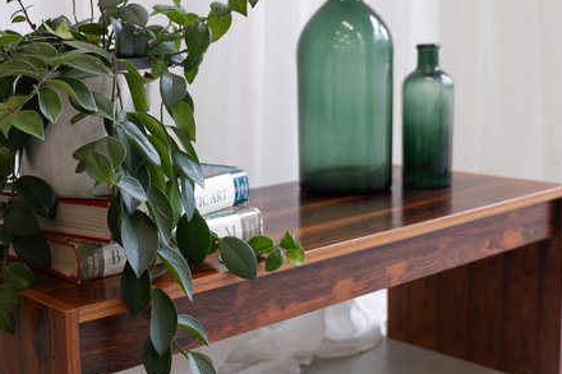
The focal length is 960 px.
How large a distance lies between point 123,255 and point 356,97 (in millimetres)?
691

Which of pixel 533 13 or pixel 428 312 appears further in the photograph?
pixel 533 13

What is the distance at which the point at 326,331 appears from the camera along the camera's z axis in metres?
2.27

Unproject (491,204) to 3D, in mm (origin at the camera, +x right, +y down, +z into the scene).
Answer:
(386, 33, 1774)

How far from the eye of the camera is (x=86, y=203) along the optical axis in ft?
4.12

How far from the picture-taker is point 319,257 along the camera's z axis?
1.44 meters

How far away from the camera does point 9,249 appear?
1328 millimetres

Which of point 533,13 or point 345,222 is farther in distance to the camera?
point 533,13

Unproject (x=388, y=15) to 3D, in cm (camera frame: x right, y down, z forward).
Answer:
(29, -46, 256)

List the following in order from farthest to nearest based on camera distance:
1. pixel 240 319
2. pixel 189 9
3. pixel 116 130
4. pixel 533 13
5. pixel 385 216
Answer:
1. pixel 533 13
2. pixel 189 9
3. pixel 385 216
4. pixel 240 319
5. pixel 116 130

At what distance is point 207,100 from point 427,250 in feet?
2.13

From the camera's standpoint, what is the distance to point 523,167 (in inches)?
117

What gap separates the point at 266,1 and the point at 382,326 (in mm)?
859

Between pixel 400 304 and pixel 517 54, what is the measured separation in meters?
0.99

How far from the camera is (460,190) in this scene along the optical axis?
191cm

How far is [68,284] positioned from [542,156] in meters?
2.03

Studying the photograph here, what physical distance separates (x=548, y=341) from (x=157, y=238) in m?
1.16

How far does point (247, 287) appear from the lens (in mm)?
1376

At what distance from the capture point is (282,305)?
1434 mm

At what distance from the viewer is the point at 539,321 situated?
2.06 m

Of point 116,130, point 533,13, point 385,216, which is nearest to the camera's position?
point 116,130

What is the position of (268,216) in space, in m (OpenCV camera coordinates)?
(-0.02, 0.05, 1.68)

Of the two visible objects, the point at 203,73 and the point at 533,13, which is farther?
the point at 533,13
